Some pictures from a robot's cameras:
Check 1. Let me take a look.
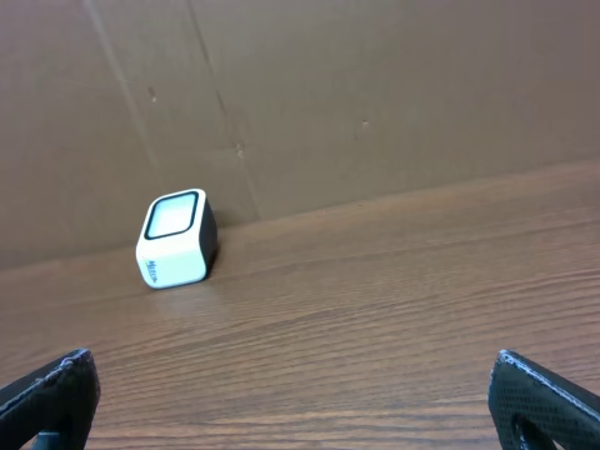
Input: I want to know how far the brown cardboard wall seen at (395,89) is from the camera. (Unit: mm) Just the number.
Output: 559
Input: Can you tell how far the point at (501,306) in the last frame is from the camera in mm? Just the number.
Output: 358
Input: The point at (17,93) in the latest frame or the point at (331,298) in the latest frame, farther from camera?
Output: point at (17,93) in the latest frame
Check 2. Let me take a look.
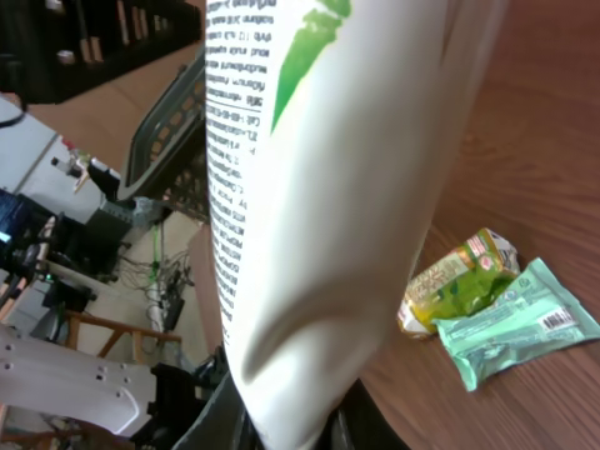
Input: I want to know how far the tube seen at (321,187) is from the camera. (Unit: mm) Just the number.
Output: 61
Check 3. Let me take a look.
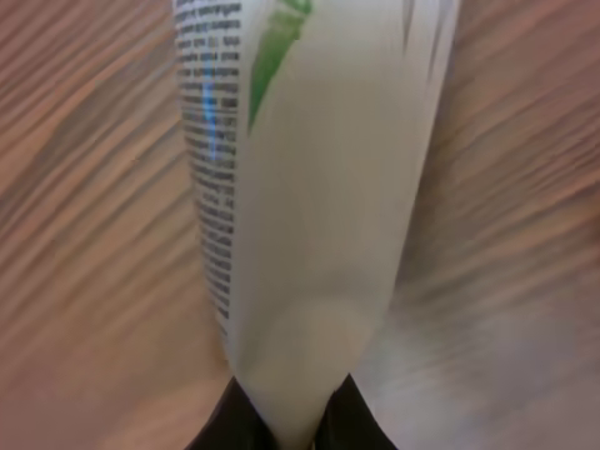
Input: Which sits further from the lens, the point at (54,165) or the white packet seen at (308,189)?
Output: point at (54,165)
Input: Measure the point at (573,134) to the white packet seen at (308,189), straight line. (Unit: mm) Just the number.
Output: 105
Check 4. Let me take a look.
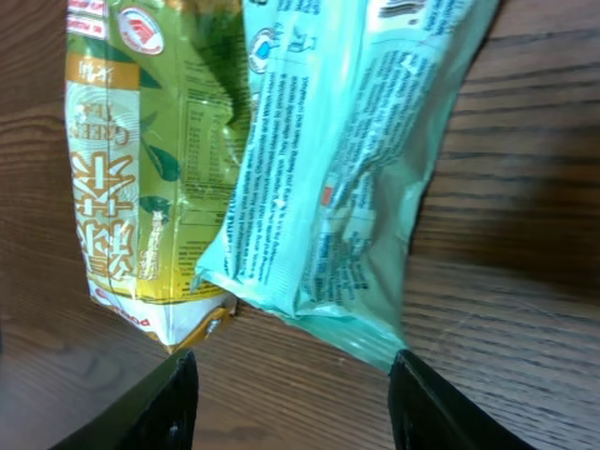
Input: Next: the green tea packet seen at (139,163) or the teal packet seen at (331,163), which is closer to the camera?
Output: teal packet
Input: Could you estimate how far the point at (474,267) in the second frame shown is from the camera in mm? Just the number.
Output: 409
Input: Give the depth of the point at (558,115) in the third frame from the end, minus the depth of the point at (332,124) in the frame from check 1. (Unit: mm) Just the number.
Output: -109
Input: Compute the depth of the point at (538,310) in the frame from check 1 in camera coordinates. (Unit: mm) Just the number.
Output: 344
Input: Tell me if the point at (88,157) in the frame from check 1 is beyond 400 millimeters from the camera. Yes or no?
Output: yes
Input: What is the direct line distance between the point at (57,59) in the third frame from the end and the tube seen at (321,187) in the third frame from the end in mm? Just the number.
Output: 180
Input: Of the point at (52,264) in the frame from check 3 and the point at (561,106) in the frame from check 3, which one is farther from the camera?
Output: point at (52,264) in the frame from check 3
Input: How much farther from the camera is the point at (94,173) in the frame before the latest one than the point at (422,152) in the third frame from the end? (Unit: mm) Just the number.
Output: 89
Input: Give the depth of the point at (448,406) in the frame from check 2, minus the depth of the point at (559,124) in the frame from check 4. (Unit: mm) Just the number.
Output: 293
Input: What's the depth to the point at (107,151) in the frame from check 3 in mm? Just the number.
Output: 150
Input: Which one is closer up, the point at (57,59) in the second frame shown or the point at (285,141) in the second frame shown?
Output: point at (285,141) in the second frame shown
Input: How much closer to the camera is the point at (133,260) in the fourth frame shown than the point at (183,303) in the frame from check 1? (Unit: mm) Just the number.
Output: 350
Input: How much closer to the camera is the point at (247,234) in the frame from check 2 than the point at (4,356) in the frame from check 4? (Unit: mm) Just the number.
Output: 287
